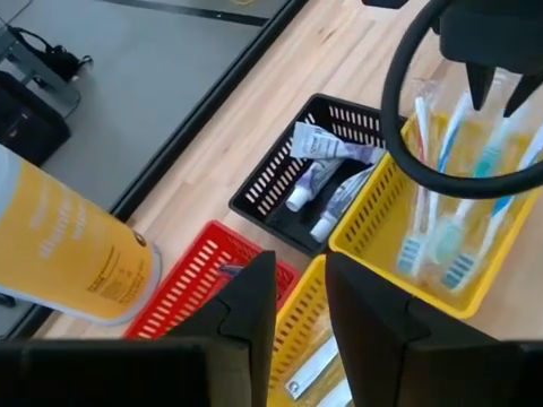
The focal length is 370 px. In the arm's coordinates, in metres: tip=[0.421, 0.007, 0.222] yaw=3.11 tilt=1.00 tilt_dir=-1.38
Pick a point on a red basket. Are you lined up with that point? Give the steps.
Red basket: pixel (187, 287)
Spot straight below the gripper: (376, 389)
Gap right in the image ≈ -0.163 m
Gap up in the image ≈ 0.095 m
Image right, in the arm's axes = (cos(yaw), sin(yaw)) = (cos(3.11), sin(3.11)) = (-1.000, 0.032)
Image up, in the arm's axes = (-sin(yaw), cos(yaw)) = (-0.032, -1.000)
Move = gap right × image right + gap up × image up = -0.163 × (-1.000, 0.032) + 0.095 × (-0.032, -1.000) = (0.160, -0.100) m
Goal = tip + move = (0.421, 0.007) + (0.160, -0.100) = (0.581, -0.093) m
Length of the move = √(0.160² + (-0.100)²) = 0.189 m
Lined up (within 0.02 m)? 0.189 ≥ 0.02, so no
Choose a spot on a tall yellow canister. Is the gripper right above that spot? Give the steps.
Tall yellow canister: pixel (28, 231)
Spot straight below the gripper: (376, 389)
Gap right in the image ≈ -0.231 m
Gap up in the image ≈ 0.100 m
Image right, in the arm's axes = (cos(yaw), sin(yaw)) = (cos(3.11), sin(3.11)) = (-1.000, 0.032)
Image up, in the arm's axes = (-sin(yaw), cos(yaw)) = (-0.032, -1.000)
Move = gap right × image right + gap up × image up = -0.231 × (-1.000, 0.032) + 0.100 × (-0.032, -1.000) = (0.228, -0.107) m
Goal = tip + move = (0.421, 0.007) + (0.228, -0.107) = (0.649, -0.100) m
Length of the move = √(0.228² + (-0.107)²) = 0.252 m
Lined up (within 0.02 m)? 0.252 ≥ 0.02, so no
